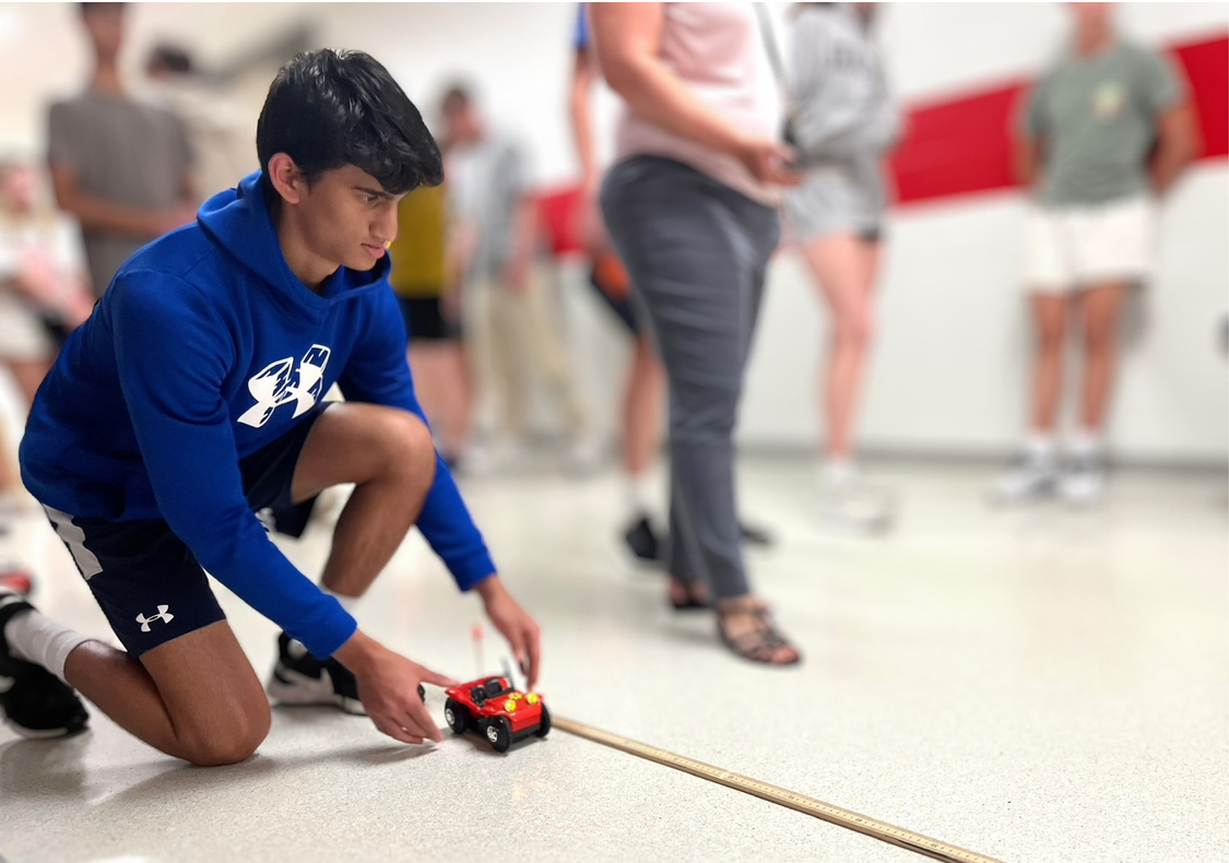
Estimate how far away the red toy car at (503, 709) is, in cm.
127.4
